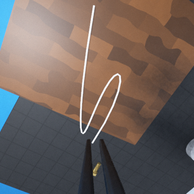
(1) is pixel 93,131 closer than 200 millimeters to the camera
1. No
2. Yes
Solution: 1. No
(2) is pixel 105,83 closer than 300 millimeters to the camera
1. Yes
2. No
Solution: 2. No
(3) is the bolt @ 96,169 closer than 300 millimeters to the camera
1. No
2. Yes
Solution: 1. No
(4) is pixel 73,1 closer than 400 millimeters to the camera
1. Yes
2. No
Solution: 1. Yes
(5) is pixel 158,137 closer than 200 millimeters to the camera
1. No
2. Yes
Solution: 1. No
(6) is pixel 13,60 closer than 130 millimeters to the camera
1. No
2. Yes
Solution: 1. No
